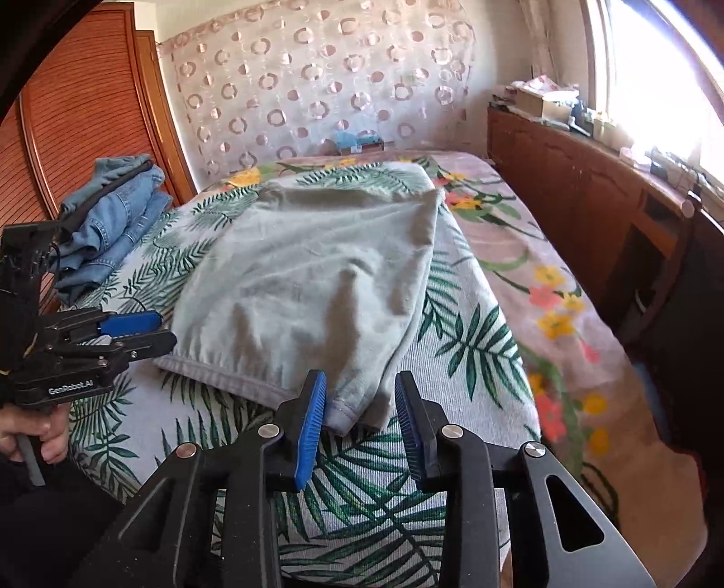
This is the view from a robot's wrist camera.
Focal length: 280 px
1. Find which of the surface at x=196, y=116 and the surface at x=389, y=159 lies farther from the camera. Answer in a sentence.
Seen from the camera, of the surface at x=196, y=116 and the surface at x=389, y=159 the further one is the surface at x=196, y=116.
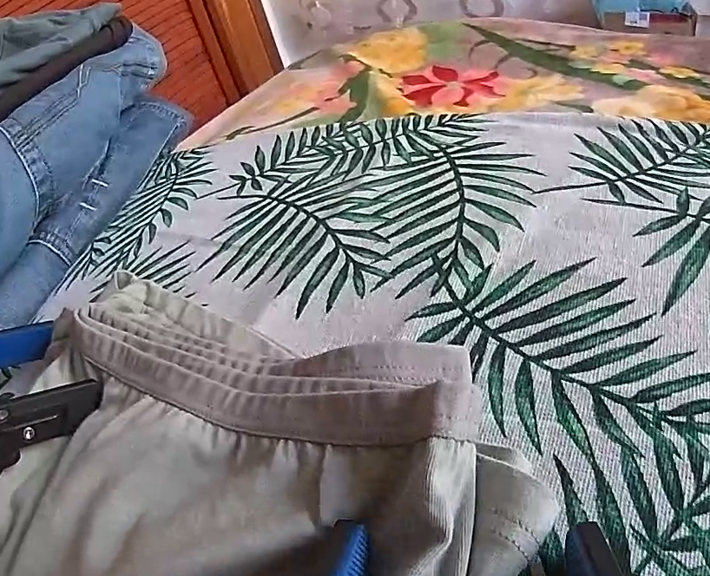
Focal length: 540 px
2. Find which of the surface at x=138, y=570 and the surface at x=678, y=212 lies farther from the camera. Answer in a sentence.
Seen from the camera, of the surface at x=138, y=570 and the surface at x=678, y=212 the further one is the surface at x=678, y=212.
